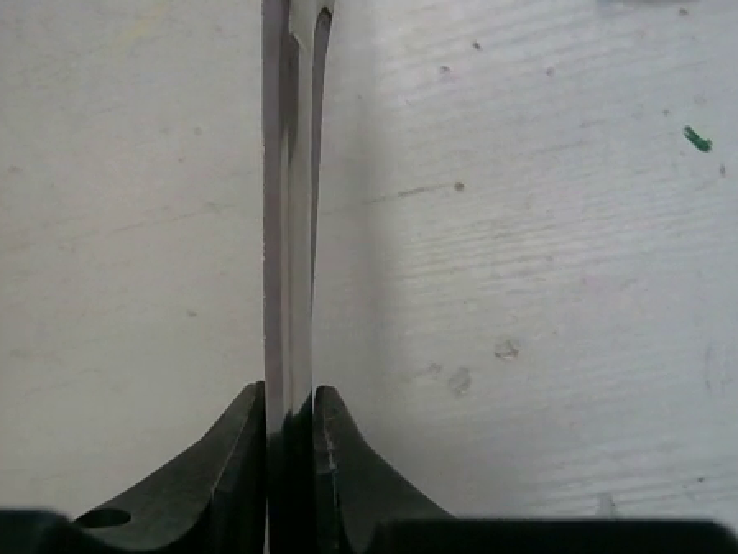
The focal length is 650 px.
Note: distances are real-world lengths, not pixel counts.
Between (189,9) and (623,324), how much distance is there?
0.540ft

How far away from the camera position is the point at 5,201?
0.218 m

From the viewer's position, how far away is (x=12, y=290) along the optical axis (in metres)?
0.213

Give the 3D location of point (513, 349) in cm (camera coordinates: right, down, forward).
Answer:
(3.9, 2.0, 17.9)

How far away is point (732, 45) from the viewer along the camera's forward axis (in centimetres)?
17.9

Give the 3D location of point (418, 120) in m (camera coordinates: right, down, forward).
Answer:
(0.014, -0.045, 0.192)

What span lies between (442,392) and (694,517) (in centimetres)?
7.3

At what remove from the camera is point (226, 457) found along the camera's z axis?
0.097m

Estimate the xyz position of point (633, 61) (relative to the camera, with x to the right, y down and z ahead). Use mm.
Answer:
(71, -57, 183)

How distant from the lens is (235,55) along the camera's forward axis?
207 mm

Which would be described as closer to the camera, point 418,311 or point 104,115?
point 418,311

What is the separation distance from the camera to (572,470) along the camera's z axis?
17.2cm

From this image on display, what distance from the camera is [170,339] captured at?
0.199 m

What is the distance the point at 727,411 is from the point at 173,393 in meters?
0.155

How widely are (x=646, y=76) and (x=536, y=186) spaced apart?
0.040 meters

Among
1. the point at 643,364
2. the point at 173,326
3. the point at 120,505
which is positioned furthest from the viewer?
the point at 173,326

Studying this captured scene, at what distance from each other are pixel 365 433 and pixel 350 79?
0.344ft

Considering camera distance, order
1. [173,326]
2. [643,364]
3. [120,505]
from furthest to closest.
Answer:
[173,326]
[643,364]
[120,505]

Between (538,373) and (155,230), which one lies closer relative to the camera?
(538,373)

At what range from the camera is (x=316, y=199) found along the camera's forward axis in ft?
0.640

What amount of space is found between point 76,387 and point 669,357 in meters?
0.178

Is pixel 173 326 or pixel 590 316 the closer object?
pixel 590 316

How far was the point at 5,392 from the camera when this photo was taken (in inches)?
8.20
